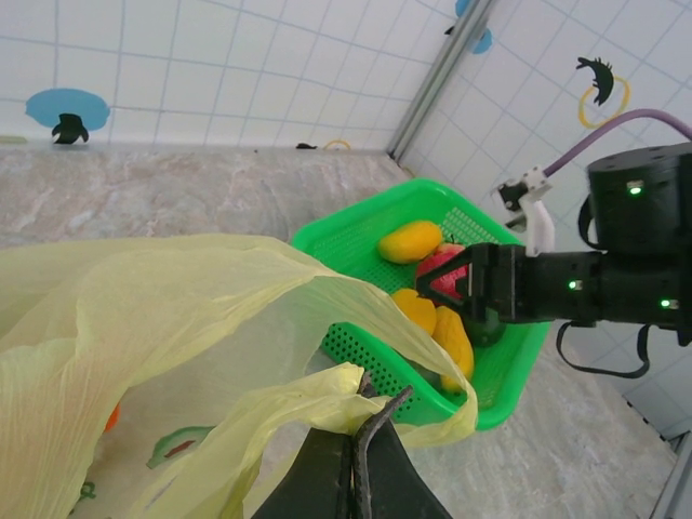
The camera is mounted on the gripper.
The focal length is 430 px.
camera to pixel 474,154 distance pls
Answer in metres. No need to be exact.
around 0.84 metres
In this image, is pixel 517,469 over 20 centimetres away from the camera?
yes
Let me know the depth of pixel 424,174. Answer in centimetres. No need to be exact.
around 94 centimetres
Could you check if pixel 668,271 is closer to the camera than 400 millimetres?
yes
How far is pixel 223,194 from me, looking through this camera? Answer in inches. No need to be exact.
around 23 inches
